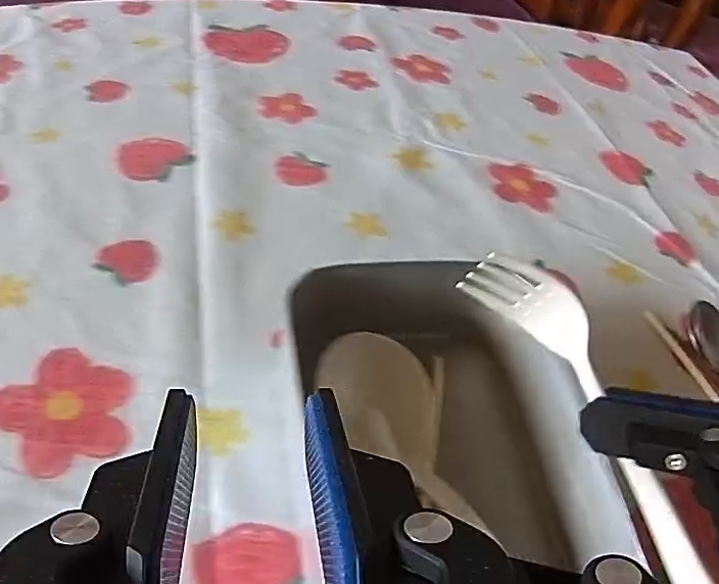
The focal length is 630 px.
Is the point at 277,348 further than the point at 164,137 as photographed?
No

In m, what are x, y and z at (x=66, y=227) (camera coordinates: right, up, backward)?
(-0.171, 0.037, -0.340)

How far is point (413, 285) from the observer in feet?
0.981

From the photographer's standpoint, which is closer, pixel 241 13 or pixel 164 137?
pixel 164 137

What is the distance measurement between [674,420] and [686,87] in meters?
0.658

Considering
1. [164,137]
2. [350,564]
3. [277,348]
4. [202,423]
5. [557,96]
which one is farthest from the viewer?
[557,96]

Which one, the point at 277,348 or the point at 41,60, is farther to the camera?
the point at 41,60

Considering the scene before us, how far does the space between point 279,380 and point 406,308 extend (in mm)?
71

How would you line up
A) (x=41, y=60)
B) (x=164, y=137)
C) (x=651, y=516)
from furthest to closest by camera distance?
(x=41, y=60) > (x=164, y=137) > (x=651, y=516)

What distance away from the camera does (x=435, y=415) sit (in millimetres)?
290

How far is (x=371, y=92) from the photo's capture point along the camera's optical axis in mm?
504

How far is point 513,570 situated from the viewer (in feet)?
0.249

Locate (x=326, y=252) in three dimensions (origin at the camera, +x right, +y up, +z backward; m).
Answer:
(-0.019, 0.023, -0.364)

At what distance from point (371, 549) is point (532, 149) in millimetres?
456

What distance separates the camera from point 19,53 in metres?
0.470

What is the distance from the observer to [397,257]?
0.374 metres

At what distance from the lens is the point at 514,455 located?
0.961ft

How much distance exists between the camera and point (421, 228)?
396 millimetres

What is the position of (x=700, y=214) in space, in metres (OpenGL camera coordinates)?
(0.294, 0.060, -0.478)

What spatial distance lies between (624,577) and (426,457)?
20.4 cm

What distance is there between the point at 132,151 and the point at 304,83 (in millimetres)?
167

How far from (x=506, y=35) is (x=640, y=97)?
16.6 cm

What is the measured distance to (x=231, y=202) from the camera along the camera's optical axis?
1.244 ft
